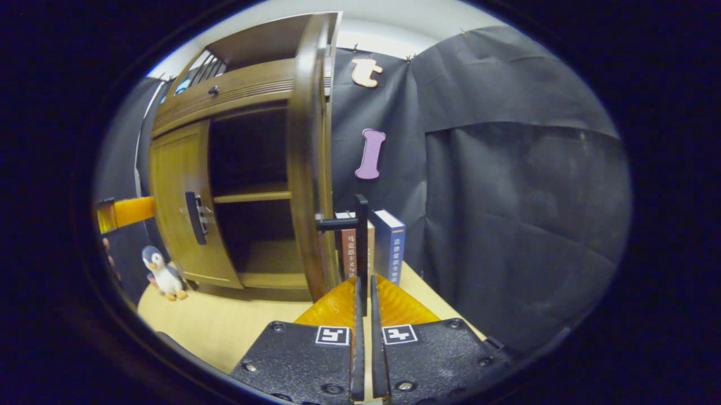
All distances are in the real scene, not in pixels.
how far the spot at [329, 73] from the spot at [427, 264] Answer: 123.0 cm
Please report how much more distance separates the camera from the spot at [393, 188] than from the spot at [329, 73]. Answer: 81.1 cm
Between the spot at [505, 160] and the spot at [246, 194], which is further from where the shot was taken? Answer: the spot at [505, 160]
ok so the spot at [430, 238] and the spot at [235, 305], which one is further away from the camera in this shot Answer: the spot at [430, 238]
